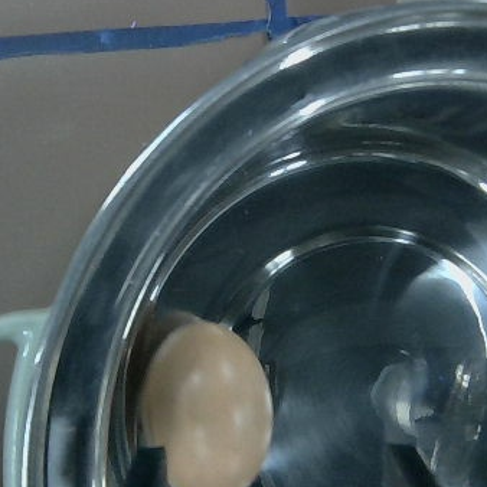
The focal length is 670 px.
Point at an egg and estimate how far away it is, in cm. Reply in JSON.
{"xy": [205, 402], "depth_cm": 21.2}
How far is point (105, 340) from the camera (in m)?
0.162
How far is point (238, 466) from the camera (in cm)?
21.4
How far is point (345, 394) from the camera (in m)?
0.258
